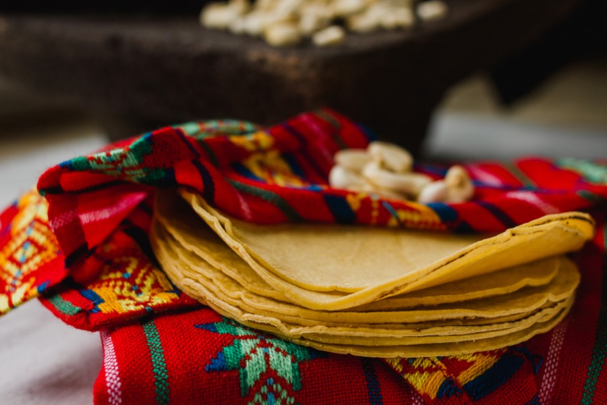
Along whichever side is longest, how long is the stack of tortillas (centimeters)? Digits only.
12.7
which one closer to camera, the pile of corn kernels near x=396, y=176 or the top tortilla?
top tortilla
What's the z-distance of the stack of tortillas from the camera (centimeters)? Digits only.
24.2
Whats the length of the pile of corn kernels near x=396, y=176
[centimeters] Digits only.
5.6
